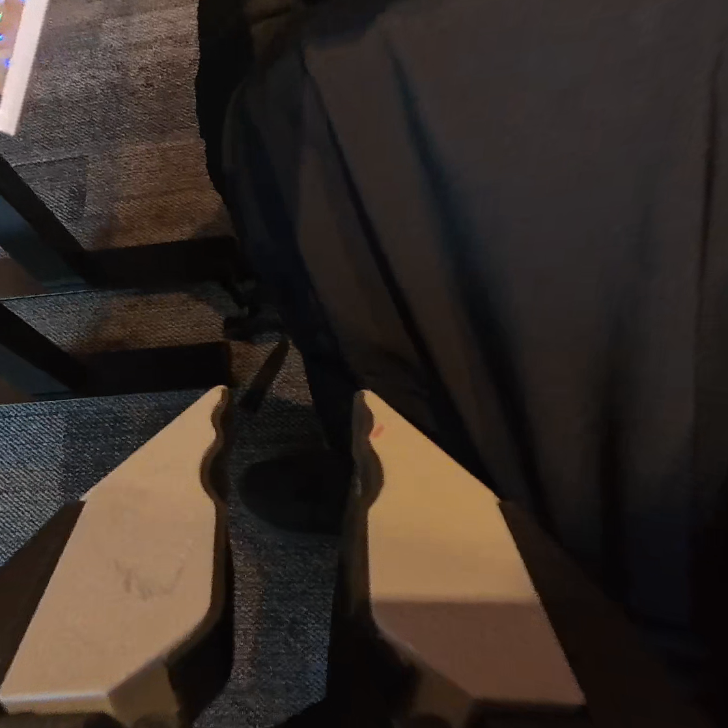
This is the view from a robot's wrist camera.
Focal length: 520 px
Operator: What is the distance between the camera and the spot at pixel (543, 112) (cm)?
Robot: 18.4
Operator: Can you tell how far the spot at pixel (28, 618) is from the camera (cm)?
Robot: 6.2
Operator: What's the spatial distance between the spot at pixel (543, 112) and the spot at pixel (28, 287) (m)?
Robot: 0.913
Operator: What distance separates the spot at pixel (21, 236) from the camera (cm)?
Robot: 72.8
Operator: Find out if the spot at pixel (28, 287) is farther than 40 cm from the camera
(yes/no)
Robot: yes
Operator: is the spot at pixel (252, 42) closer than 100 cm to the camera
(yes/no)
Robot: yes
